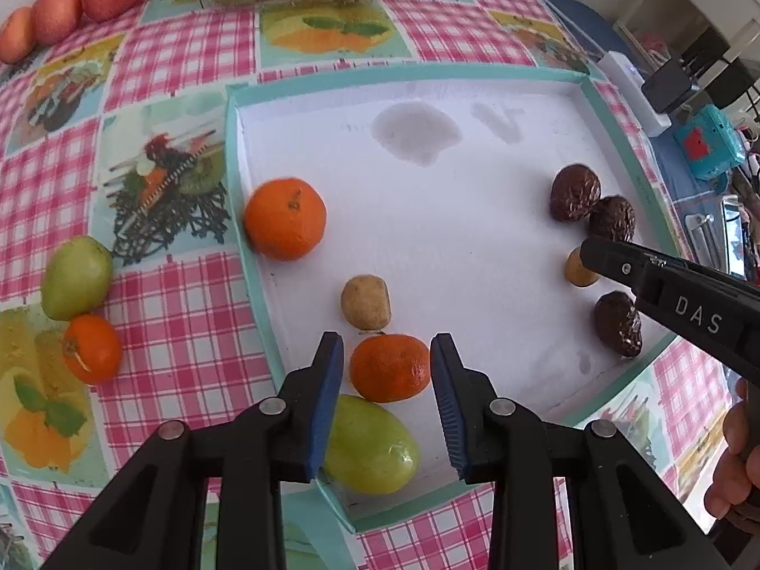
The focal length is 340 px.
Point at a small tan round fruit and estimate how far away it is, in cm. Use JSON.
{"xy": [366, 302], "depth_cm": 15.0}
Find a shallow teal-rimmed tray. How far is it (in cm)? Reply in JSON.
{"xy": [489, 170], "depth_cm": 21.3}
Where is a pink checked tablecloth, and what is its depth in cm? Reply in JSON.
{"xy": [176, 43], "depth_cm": 20.2}
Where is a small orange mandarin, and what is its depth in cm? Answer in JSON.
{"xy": [389, 367], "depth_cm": 13.3}
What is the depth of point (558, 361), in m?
0.18
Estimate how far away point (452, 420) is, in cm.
8.2
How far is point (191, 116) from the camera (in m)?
0.19
